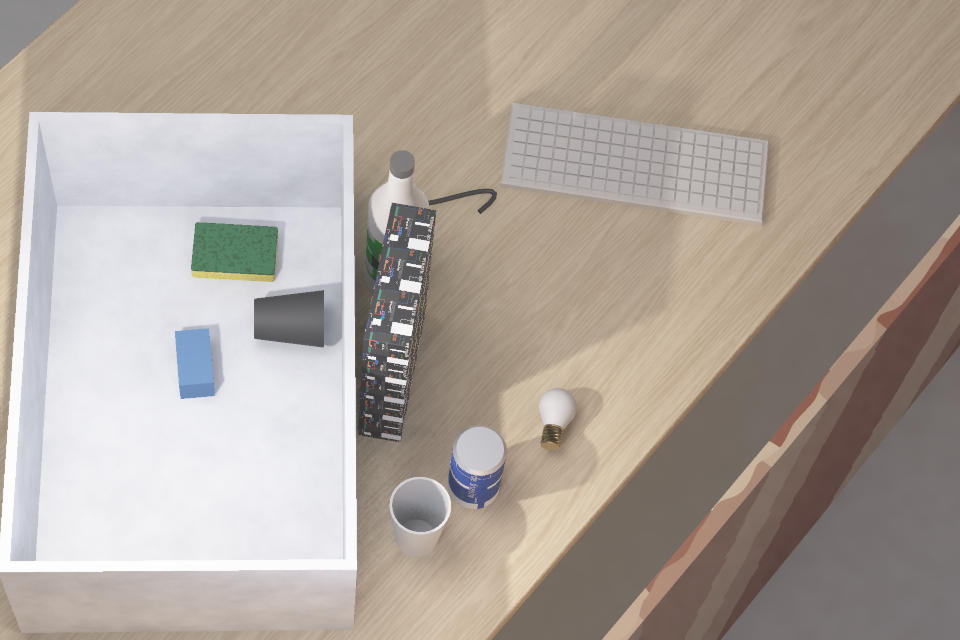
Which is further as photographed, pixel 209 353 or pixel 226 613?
pixel 209 353

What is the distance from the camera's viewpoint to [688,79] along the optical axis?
3028mm

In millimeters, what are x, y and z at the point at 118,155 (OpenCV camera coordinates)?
(-461, -210, 2754)

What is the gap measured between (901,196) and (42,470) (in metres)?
1.799

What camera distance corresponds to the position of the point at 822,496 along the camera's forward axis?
10.817ft

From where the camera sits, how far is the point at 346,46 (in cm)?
301.2

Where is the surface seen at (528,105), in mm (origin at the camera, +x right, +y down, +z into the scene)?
(67, -295, 2974)

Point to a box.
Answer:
[395,321]

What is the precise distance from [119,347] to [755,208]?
0.869 m

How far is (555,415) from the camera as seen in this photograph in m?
2.741

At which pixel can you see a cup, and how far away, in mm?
(291, 318), 2745 mm

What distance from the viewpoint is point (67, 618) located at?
2.567 meters

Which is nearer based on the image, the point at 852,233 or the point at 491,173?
the point at 491,173

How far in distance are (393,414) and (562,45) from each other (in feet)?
2.156

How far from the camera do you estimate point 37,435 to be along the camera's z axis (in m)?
2.664

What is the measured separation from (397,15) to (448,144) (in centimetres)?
22.0

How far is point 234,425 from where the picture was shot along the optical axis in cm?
274.6

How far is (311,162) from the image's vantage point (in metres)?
2.786

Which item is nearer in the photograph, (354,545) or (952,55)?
(354,545)
